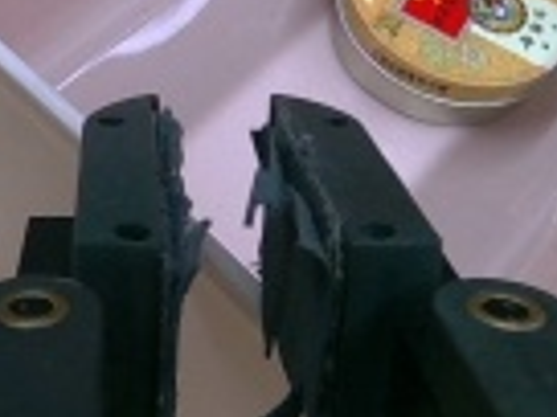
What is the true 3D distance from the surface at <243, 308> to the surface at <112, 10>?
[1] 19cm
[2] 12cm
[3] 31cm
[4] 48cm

[1]

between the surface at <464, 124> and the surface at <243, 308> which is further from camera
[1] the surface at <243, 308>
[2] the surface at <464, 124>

[2]

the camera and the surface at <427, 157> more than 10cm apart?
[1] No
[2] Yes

[2]

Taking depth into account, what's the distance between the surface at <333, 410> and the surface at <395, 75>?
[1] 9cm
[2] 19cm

[2]

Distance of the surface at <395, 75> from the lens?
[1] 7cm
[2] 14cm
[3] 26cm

[3]

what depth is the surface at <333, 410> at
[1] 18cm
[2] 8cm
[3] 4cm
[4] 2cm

[2]

